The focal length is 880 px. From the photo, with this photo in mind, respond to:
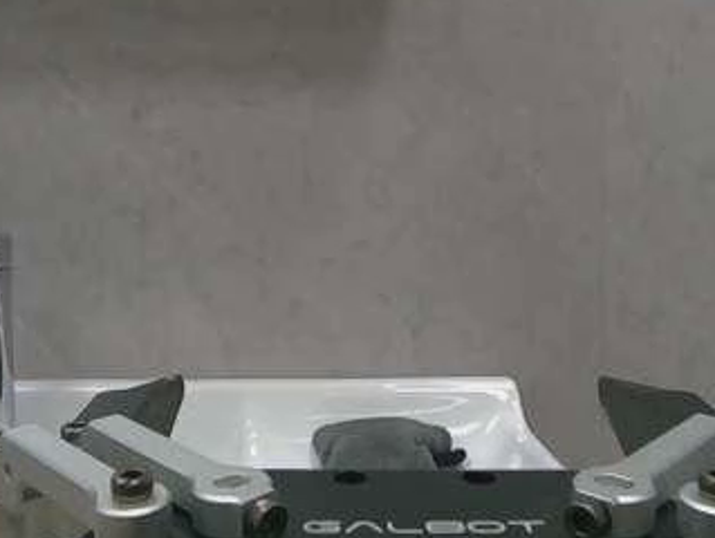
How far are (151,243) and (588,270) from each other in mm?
362

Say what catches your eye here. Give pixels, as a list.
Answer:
- towel [377,442]

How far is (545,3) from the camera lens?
714 millimetres

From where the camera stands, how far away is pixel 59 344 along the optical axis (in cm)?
71.1

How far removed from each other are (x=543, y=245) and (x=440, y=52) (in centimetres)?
18.2

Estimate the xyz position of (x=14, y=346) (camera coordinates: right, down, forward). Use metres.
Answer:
(-0.276, 0.062, 0.708)

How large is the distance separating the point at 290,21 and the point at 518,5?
19.0cm

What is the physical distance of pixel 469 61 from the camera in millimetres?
713

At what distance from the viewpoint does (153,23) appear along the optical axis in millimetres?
693

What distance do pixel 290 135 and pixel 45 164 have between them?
19.8cm

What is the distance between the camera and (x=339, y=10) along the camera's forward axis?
70.2 centimetres

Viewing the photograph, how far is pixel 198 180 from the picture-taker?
2.316 ft

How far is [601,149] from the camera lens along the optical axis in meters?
0.728

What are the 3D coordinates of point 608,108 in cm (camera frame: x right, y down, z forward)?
(21.0, -13.5, 72.5)

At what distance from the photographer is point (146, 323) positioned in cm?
71.4
